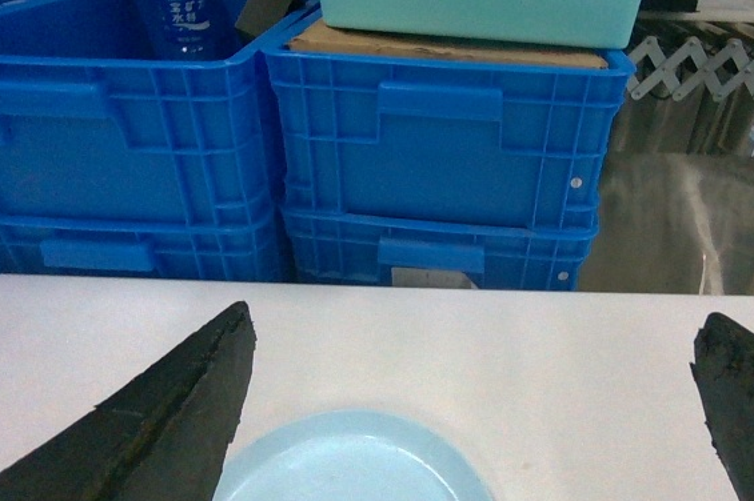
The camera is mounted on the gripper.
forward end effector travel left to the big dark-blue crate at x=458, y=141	14.3 in
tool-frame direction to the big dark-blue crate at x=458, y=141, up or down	down
